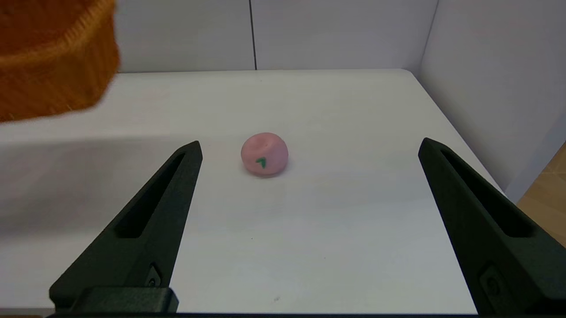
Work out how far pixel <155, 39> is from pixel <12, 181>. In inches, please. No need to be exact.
15 inches
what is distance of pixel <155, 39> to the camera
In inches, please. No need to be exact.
24 inches
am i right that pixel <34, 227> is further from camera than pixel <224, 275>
yes
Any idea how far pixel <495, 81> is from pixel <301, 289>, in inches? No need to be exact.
16 inches
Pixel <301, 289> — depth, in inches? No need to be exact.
10 inches
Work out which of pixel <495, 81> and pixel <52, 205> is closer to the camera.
pixel <52, 205>
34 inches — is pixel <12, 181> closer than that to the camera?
yes
